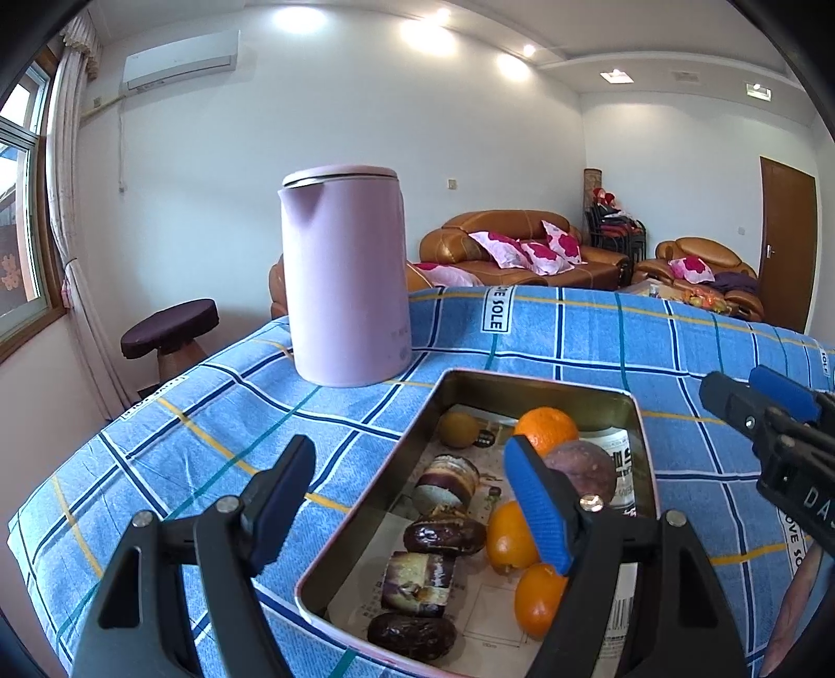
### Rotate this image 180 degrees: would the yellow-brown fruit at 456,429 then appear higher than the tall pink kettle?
yes

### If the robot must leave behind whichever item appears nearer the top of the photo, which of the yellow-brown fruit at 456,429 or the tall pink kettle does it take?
the yellow-brown fruit

